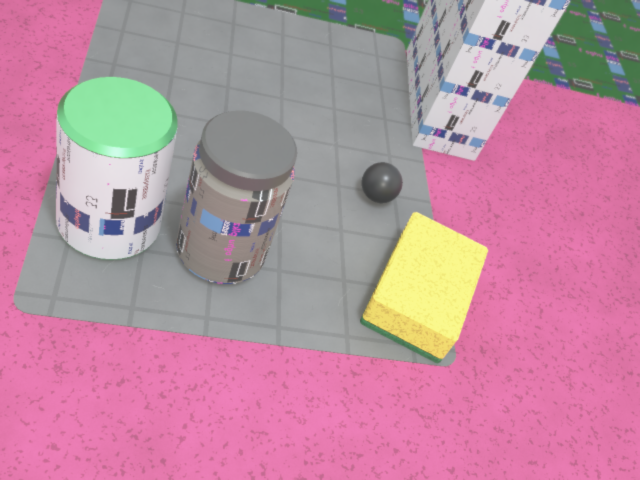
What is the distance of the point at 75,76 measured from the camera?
2.083 ft

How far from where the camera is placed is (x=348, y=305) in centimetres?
55.5

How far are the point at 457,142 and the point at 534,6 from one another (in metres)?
0.150

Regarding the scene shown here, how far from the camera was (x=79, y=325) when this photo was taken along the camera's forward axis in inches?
19.07

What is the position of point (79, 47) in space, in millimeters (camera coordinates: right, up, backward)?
(-216, 173, -660)

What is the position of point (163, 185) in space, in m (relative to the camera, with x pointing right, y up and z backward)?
(-0.105, 0.037, -0.494)

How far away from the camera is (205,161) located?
0.460 metres

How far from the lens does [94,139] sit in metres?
0.441

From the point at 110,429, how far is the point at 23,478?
5.5 centimetres

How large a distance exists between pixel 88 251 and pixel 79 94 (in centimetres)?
11.1

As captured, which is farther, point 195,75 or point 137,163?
point 195,75

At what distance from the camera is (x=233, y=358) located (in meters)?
0.500

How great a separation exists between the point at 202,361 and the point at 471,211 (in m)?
0.296

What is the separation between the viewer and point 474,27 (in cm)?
60.0

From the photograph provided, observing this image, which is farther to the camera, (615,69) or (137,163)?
(615,69)

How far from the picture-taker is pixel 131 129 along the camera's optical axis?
455 mm

